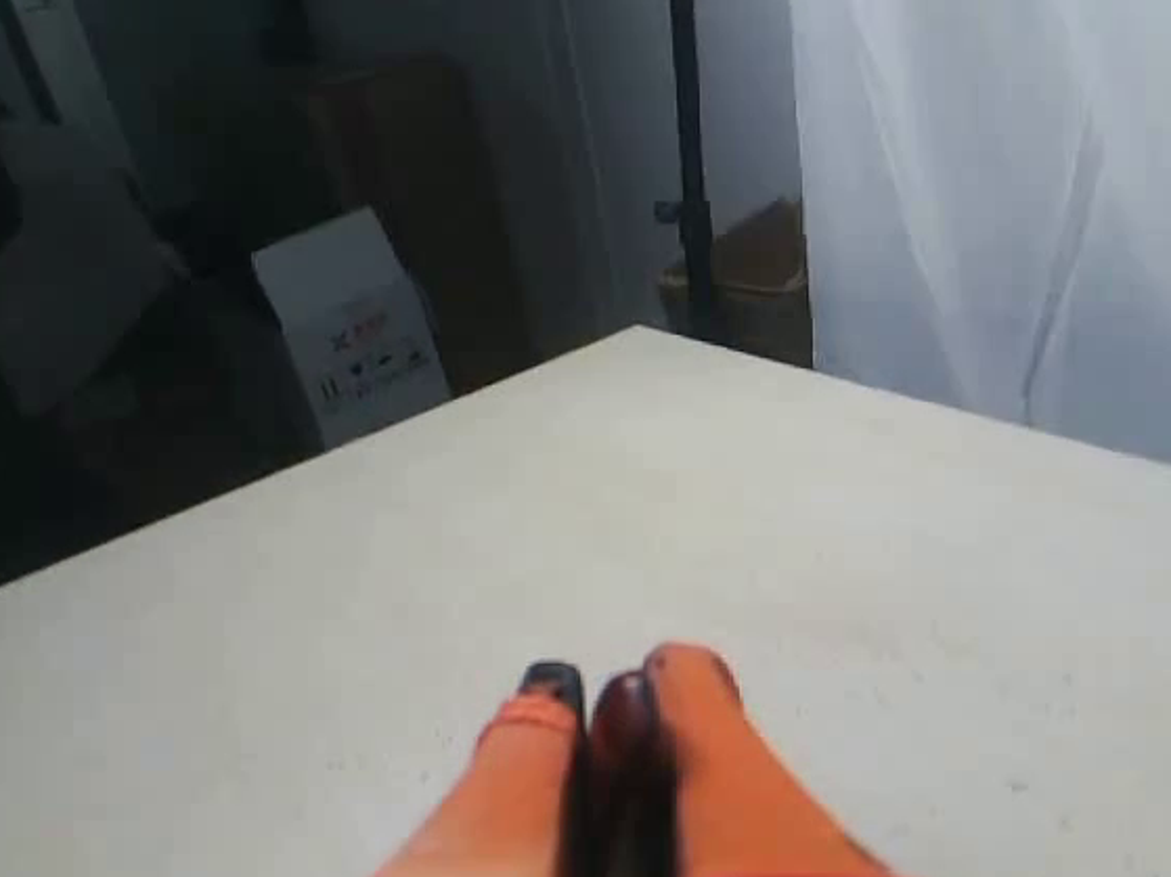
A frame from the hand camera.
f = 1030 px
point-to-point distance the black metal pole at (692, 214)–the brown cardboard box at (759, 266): 8.3 cm
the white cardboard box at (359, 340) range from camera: 140.8 cm
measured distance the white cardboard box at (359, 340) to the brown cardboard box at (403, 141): 35.0 cm
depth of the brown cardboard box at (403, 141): 155.6 cm
